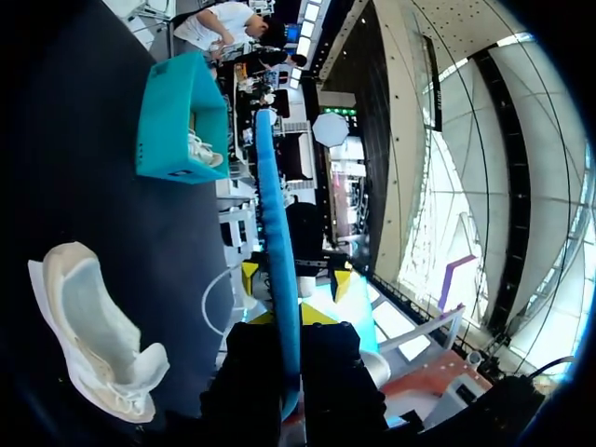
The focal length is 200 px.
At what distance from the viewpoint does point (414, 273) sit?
4989mm

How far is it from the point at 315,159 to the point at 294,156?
77.9 cm

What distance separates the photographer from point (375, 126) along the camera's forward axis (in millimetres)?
5566

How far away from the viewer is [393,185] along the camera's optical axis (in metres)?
5.386

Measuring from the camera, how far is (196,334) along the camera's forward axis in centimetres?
49.7

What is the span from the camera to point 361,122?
6307 millimetres

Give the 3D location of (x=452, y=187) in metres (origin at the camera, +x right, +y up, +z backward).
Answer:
(4.239, 1.104, -4.033)

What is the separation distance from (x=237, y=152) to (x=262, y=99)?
137.8 cm

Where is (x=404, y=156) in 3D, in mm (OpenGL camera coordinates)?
(3244, 2134, -4977)

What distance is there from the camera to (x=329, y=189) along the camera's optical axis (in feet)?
23.180

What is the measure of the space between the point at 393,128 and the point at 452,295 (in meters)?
4.880

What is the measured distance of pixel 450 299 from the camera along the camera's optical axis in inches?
67.18

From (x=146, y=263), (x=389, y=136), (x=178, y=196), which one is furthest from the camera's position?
(x=389, y=136)

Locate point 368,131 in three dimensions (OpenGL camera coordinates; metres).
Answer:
(2.561, 3.424, -6.064)

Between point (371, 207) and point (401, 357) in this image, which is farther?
point (371, 207)

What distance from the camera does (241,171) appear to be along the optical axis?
2.478 metres

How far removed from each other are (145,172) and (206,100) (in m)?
0.396

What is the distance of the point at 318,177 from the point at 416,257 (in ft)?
14.613

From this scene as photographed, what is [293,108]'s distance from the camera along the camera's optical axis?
6.401m

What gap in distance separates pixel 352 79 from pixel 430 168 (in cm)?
432.3

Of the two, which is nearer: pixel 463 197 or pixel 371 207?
pixel 463 197

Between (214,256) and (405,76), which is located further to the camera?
(405,76)

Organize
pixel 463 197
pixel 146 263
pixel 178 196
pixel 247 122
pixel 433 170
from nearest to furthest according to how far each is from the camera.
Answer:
pixel 146 263
pixel 178 196
pixel 247 122
pixel 463 197
pixel 433 170
